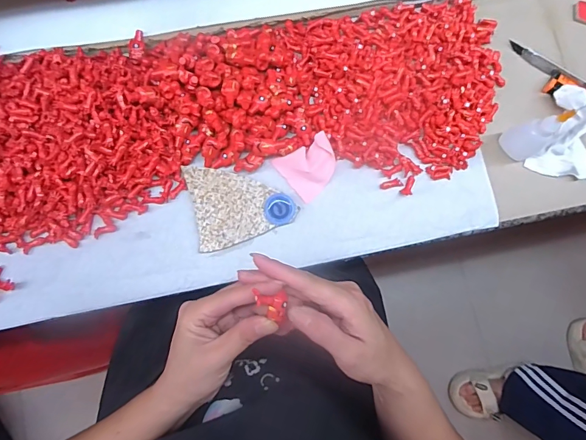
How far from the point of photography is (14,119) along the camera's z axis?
36.7 centimetres

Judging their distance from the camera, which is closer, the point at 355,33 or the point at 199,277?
the point at 199,277

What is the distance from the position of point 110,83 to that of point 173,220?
0.469ft

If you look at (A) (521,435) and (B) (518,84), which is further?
(A) (521,435)

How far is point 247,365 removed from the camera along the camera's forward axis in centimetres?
37.4

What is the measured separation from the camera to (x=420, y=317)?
111.8 cm

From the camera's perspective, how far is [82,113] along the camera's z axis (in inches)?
14.40

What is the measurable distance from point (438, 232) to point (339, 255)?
0.334ft

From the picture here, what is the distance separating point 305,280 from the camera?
0.292 metres

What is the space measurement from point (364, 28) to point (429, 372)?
0.942m

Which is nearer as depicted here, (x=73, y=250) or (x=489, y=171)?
(x=73, y=250)

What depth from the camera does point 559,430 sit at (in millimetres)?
917

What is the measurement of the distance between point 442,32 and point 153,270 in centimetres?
38.1

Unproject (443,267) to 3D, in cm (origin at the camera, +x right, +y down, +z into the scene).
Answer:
(40.6, 12.7, 110.8)

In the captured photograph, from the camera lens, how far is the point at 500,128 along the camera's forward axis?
0.423 meters

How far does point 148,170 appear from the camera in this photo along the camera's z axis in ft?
1.255

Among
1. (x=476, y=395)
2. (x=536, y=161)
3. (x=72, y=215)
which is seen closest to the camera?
(x=72, y=215)

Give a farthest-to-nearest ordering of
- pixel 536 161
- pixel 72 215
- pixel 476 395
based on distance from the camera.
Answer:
1. pixel 476 395
2. pixel 536 161
3. pixel 72 215

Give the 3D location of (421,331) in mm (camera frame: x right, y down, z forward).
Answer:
(345, 300, 1113)

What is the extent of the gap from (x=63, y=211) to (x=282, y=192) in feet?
0.683

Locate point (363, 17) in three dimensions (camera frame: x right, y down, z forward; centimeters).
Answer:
(7.5, -21.6, 42.8)

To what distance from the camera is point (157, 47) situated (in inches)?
15.94

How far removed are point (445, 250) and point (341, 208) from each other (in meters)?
0.794
